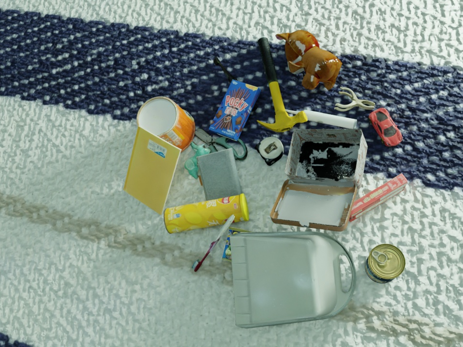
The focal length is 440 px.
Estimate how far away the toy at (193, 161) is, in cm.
121.5
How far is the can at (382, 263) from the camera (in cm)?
98.9
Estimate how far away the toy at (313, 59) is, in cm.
118.8
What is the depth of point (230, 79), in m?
1.25
